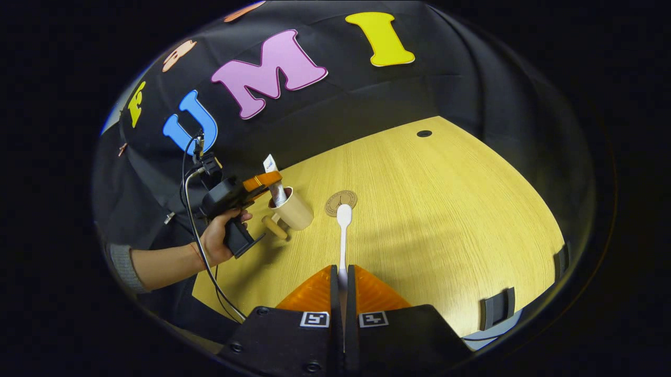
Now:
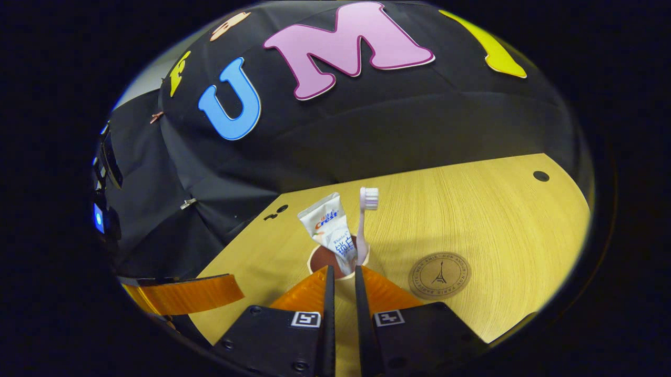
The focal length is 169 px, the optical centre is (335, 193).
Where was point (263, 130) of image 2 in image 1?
[220, 144]
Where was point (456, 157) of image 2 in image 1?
[357, 135]
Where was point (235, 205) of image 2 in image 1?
[206, 209]
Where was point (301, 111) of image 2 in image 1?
[246, 126]
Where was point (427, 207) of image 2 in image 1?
[336, 171]
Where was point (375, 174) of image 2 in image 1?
[304, 158]
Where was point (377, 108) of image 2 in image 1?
[294, 116]
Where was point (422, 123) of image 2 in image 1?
[325, 119]
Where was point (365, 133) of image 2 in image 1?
[290, 133]
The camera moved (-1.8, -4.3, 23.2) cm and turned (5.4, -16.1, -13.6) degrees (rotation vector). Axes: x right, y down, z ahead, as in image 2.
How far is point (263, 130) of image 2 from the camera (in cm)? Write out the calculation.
Match in image 1: (220, 144)
Lens distortion: too large to triangulate
Estimated depth ≈ 46.6 cm
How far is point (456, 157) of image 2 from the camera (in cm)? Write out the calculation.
Match in image 1: (357, 135)
Lens distortion: too large to triangulate
Estimated depth ≈ 37.1 cm
